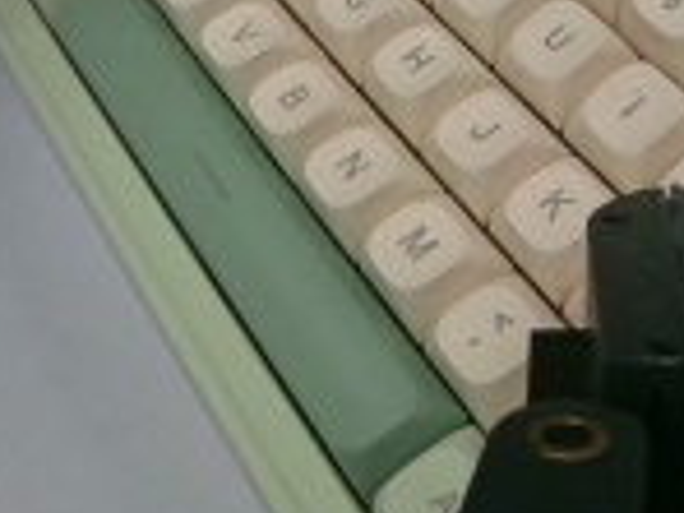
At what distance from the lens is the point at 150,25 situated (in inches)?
7.75

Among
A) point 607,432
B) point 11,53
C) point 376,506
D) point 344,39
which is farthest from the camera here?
point 11,53

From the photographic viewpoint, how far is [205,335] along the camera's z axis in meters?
0.159

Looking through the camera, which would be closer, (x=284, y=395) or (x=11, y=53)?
(x=284, y=395)

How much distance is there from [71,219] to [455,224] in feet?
0.304

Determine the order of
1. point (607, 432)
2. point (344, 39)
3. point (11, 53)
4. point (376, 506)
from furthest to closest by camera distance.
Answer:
point (11, 53)
point (344, 39)
point (376, 506)
point (607, 432)

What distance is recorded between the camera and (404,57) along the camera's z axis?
17.0 centimetres

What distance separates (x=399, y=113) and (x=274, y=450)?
0.190 ft

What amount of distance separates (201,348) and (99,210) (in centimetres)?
3.7

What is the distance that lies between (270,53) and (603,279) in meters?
0.107

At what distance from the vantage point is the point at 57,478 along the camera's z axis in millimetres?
185

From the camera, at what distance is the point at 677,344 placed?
0.248ft

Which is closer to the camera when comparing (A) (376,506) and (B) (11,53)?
(A) (376,506)

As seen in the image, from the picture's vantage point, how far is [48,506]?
0.602 feet

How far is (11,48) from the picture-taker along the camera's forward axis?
215 millimetres

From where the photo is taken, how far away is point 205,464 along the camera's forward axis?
0.175m

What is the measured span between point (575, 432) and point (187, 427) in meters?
0.117

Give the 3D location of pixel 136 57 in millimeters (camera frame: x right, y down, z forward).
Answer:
(-36, -36, 193)

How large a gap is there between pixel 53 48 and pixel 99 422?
72 mm

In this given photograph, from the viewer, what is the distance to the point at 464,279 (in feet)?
0.480

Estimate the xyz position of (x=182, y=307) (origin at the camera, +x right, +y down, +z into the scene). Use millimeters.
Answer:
(-23, 8, 164)

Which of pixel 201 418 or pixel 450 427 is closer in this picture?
pixel 450 427

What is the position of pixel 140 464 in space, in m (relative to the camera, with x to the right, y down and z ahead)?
(-0.031, 0.034, 0.179)
